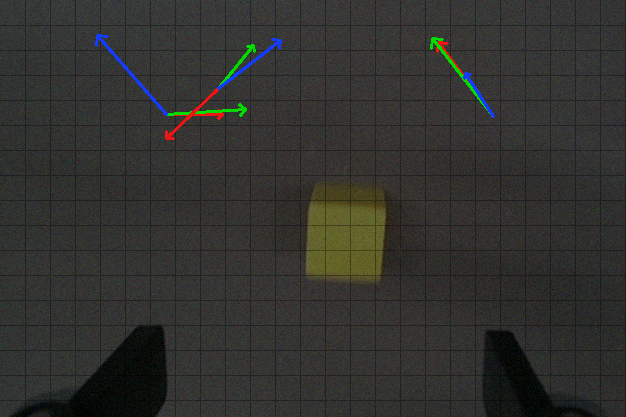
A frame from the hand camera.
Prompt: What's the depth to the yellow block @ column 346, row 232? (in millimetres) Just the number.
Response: 349

